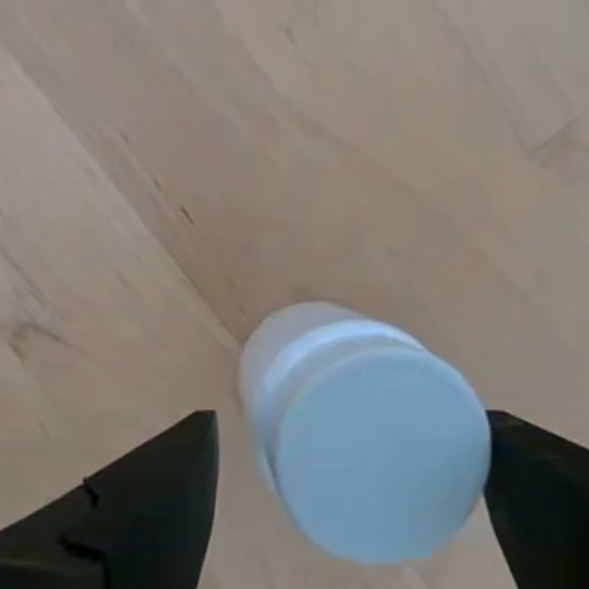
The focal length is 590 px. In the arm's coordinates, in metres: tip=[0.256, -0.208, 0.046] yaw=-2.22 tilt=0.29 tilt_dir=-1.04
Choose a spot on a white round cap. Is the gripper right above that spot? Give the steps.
White round cap: at (381, 447)
Spot straight below the gripper: (345, 431)
Error right in the image ≈ 0.002 m
Error up in the image ≈ 0.003 m
Image right, in the arm's axes = (cos(yaw), sin(yaw)) = (cos(-2.22), sin(-2.22)) = (-0.605, -0.797)
Image up, in the arm's axes = (-sin(yaw), cos(yaw)) = (0.797, -0.605)
Move = error right × image right + error up × image up = 0.002 × (-0.605, -0.797) + 0.003 × (0.797, -0.605) = (0.001, -0.003) m
Goal = tip + move = (0.256, -0.208) + (0.001, -0.003) = (0.257, -0.211) m
Length of the move = √(0.001² + (-0.003)²) = 0.003 m
Lined up (within 0.02 m)? 0.003 < 0.02, so yes
